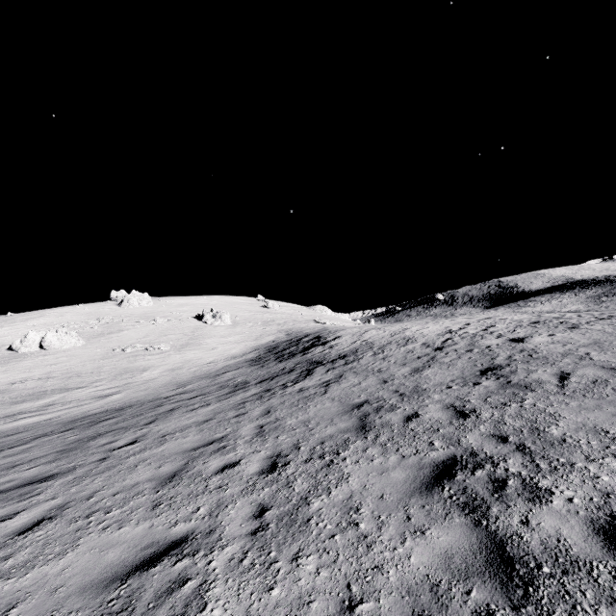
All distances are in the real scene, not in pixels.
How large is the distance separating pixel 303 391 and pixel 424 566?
8.98 meters

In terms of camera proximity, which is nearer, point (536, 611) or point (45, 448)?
point (536, 611)

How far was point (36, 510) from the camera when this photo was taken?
583 centimetres

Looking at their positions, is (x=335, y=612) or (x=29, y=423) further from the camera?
(x=29, y=423)

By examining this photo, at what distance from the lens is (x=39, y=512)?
5.72 meters

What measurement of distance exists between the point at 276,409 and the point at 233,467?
3.88m

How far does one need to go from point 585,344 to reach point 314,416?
9.31 m

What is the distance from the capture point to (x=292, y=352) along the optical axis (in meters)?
26.4

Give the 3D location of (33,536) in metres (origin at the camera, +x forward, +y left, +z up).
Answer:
(4.92, 4.39, -3.65)

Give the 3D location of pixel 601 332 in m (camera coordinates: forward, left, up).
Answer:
(11.61, -11.05, -0.93)

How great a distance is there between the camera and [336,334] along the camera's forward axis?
32.2m

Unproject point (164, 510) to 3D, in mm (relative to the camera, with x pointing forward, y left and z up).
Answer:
(5035, 2352, -3312)

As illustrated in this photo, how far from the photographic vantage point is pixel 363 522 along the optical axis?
3881 mm

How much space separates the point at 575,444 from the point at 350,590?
4.05 m

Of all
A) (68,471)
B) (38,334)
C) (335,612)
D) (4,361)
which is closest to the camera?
(335,612)

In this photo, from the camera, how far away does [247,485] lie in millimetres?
5418

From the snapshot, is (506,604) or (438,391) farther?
(438,391)

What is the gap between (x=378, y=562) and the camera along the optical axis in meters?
3.22

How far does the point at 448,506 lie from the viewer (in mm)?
3852

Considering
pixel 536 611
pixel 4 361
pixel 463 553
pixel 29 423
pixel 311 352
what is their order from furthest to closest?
pixel 4 361, pixel 311 352, pixel 29 423, pixel 463 553, pixel 536 611

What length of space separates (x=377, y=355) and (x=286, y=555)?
43.1 ft

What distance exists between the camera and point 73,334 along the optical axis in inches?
1622

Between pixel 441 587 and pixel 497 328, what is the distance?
16.9 metres
